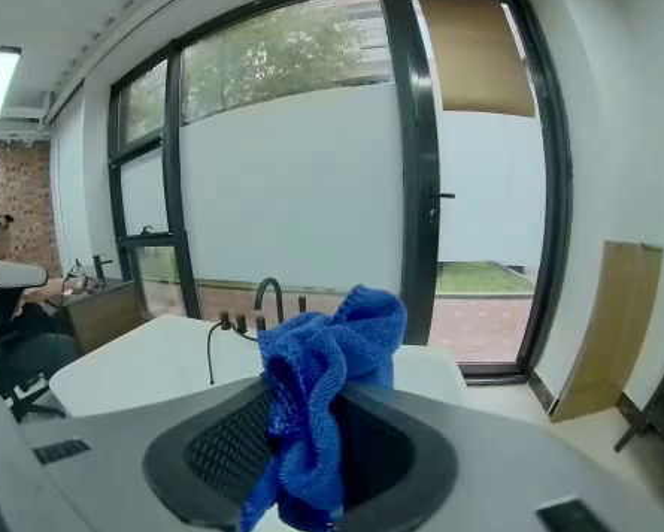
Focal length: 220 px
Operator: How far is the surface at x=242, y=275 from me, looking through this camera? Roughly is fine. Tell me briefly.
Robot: Estimated at 1.4 metres.
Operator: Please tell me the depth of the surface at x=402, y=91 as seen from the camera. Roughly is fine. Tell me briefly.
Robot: Close to 1.0 metres.
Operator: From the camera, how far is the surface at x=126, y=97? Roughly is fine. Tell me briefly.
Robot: I'd estimate 1.3 metres.
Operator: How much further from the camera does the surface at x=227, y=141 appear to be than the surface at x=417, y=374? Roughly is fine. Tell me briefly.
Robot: The surface at x=227, y=141 sits 0.5 metres further back.
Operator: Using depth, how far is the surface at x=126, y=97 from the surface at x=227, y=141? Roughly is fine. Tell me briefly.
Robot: The distance is about 1.4 metres.
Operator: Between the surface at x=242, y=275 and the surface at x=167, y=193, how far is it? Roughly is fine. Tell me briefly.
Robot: About 0.8 metres, straight-line.
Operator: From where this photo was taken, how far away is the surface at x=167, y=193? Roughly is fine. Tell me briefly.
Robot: 1.3 metres from the camera.
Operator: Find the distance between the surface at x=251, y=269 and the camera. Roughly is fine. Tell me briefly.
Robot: That's 1.4 metres.
